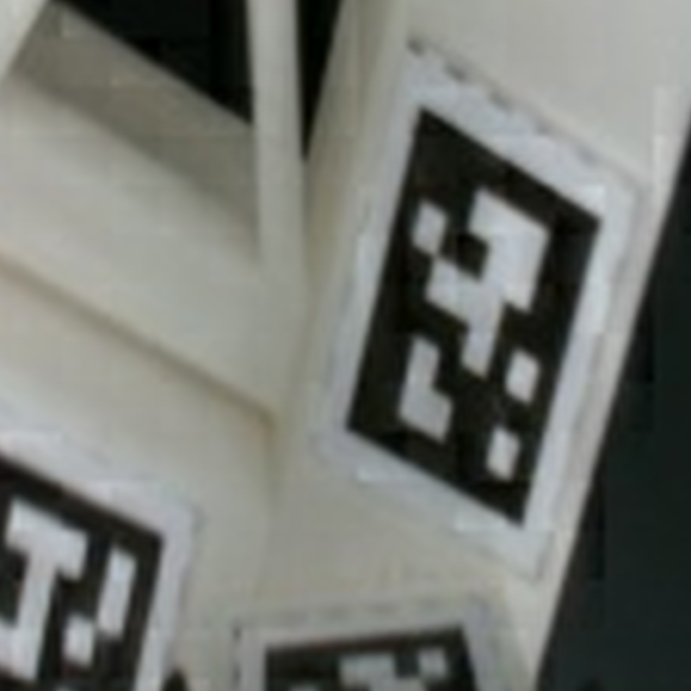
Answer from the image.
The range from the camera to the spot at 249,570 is 99 millimetres.
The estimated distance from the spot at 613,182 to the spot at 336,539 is 34 millimetres.
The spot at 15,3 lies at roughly 94 millimetres from the camera.
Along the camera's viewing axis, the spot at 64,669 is 99 millimetres out.
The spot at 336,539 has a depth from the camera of 100 millimetres.
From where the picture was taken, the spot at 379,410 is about 98 millimetres away.
